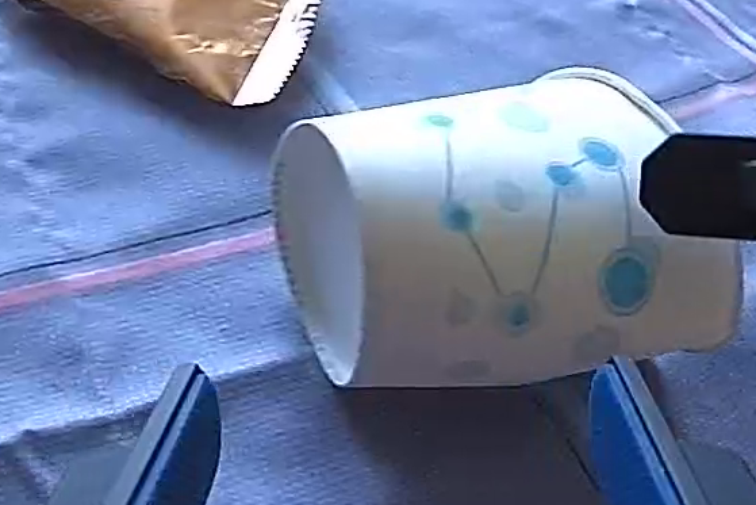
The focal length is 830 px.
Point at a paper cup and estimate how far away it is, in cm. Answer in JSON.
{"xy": [457, 240], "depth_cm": 15.1}
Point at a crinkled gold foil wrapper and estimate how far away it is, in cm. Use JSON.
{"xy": [217, 2], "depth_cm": 24.2}
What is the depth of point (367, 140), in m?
0.16
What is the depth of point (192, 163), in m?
0.21
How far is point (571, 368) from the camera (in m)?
0.17
